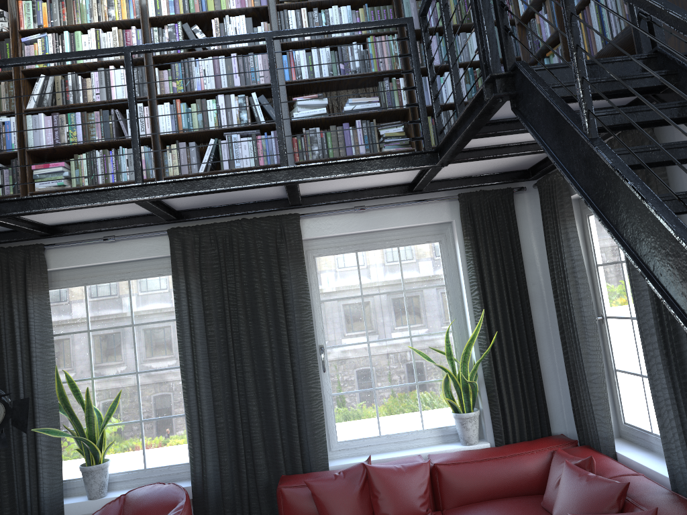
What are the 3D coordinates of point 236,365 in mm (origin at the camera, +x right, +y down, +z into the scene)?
(-742, 912, 4121)

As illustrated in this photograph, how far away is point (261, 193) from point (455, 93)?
5.24 feet

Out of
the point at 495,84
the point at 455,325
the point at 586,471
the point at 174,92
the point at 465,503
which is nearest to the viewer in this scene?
the point at 495,84

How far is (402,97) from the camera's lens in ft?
13.8

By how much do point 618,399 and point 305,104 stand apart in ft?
9.40

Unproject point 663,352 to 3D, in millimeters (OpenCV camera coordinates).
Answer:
(1534, 569, 2846)

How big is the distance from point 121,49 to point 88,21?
38.2 inches

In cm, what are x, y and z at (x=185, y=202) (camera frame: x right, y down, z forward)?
(-107, -21, 401)

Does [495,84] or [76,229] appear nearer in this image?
[495,84]

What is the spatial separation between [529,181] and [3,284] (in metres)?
3.83

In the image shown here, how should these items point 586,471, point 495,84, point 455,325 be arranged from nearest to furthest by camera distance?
point 495,84 → point 586,471 → point 455,325

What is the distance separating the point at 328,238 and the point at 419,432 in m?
1.57

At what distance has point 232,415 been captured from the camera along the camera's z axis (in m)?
4.08

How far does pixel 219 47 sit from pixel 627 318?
128 inches

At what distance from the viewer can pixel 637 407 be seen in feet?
12.1

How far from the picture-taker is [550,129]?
2.07m

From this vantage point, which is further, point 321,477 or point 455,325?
point 455,325

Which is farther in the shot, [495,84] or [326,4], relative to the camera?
[326,4]

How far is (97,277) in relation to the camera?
4.35 m

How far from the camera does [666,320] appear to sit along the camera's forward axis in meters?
2.77

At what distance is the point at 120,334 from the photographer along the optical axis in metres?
4.34

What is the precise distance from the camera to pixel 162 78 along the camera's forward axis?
13.7ft

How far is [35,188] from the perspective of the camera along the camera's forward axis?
4.01m
